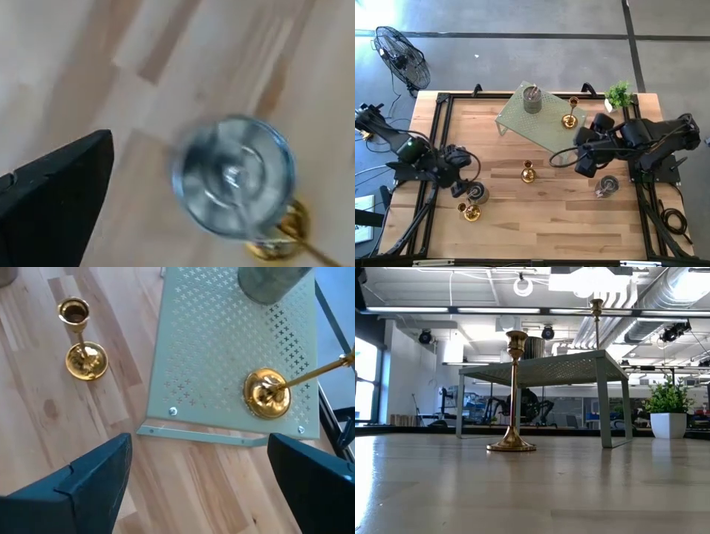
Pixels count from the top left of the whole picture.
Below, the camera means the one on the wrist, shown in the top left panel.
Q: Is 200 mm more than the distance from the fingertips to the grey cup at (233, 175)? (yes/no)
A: Yes
